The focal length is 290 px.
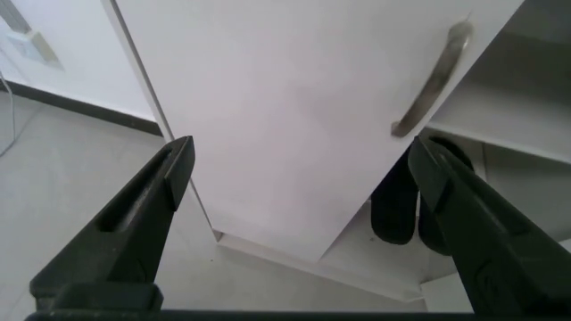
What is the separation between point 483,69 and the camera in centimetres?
33.8

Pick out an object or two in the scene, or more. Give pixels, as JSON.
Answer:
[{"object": "metal handle", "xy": [432, 80]}]

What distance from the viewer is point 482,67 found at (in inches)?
13.37
